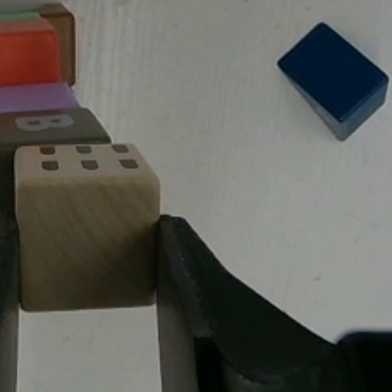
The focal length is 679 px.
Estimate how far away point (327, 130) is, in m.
0.335
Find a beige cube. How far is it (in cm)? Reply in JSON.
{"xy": [86, 244], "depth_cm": 14.4}
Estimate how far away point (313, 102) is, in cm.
31.2
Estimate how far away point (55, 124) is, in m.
0.181
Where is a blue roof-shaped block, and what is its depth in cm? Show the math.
Location: (334, 79)
Edge pixels: (308, 102), (361, 53)
Span in pixels = sqrt((361 - 308)^2 + (102 - 53)^2) = 72 px
True span ≈ 3.2 cm
Distance = focal length * true span / span in pixels = 679 * 3.2 / 72 = 30.2 cm
